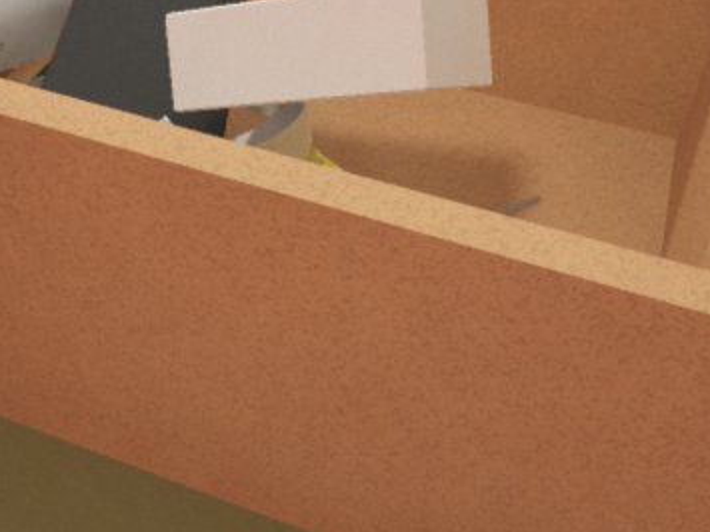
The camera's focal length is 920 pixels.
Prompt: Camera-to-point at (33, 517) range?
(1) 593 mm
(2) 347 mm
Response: 2

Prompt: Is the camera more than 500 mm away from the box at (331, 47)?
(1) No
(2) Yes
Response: 1

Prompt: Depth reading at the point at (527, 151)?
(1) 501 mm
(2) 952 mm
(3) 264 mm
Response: 1

